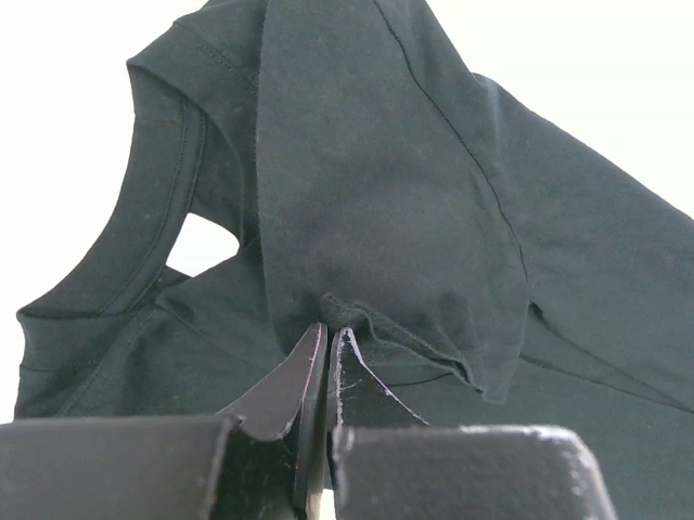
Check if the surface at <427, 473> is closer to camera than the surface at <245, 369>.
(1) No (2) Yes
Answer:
(2)
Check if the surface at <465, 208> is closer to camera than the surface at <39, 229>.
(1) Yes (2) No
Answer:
(2)
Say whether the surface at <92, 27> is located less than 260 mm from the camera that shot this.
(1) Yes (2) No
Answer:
(1)
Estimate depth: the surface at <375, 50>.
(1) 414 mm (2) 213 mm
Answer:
(2)
